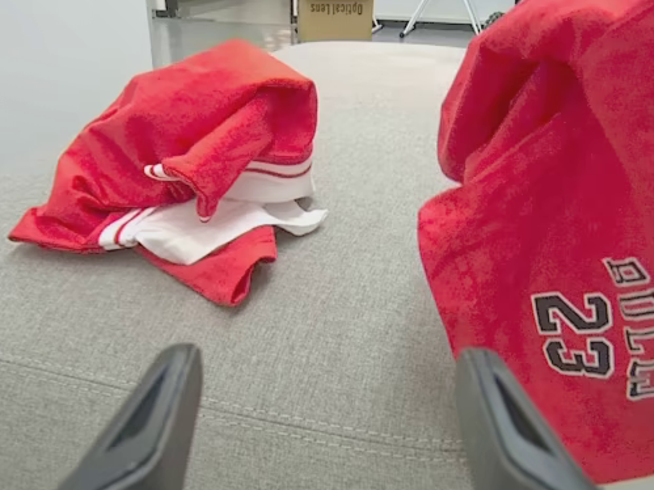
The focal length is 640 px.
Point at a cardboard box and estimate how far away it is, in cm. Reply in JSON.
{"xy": [334, 0], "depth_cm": 314.6}
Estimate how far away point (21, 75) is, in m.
0.93
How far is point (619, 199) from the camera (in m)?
0.21
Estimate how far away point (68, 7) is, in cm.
99.8
